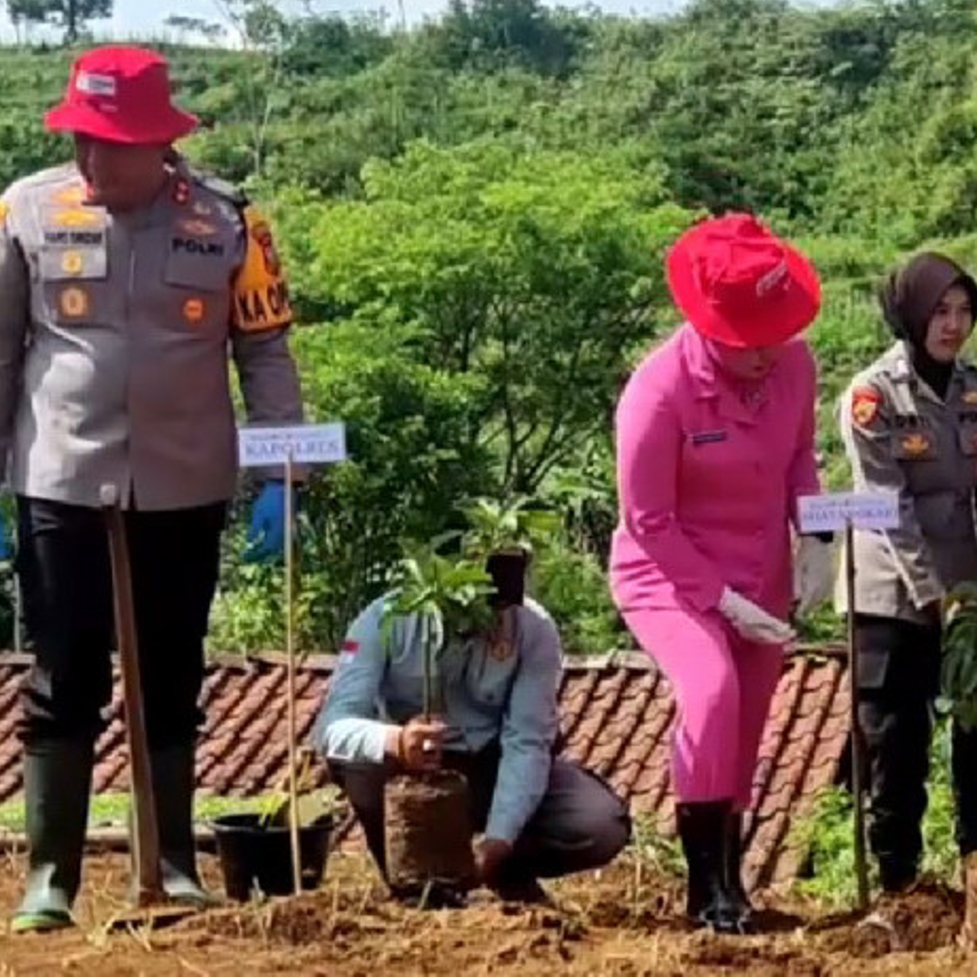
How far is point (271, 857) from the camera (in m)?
4.66
